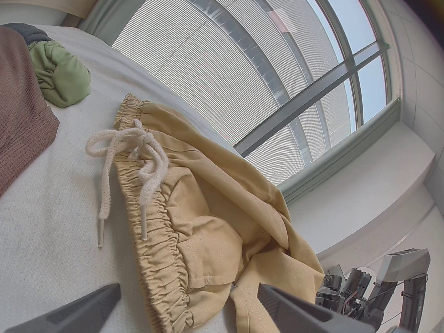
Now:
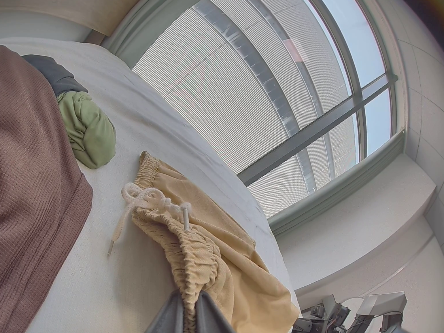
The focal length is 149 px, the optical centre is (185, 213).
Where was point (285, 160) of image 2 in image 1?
[277, 130]
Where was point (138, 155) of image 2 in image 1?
[118, 101]
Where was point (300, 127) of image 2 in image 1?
[291, 97]
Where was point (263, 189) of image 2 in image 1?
[259, 161]
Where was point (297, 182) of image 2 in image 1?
[293, 156]
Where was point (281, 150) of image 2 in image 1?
[274, 121]
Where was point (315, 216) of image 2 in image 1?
[313, 189]
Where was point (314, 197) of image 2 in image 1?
[311, 168]
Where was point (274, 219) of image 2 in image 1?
hidden
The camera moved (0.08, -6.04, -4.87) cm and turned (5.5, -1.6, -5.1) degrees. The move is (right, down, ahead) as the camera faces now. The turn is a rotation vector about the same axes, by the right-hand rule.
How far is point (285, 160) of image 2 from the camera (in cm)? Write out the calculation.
Same point in image 1: (277, 130)
Lens distortion: too large to triangulate
Depth by eye ≈ 116.4 cm
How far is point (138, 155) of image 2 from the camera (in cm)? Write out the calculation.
Same point in image 1: (118, 101)
Lens distortion: too large to triangulate
Depth by eye ≈ 27.1 cm
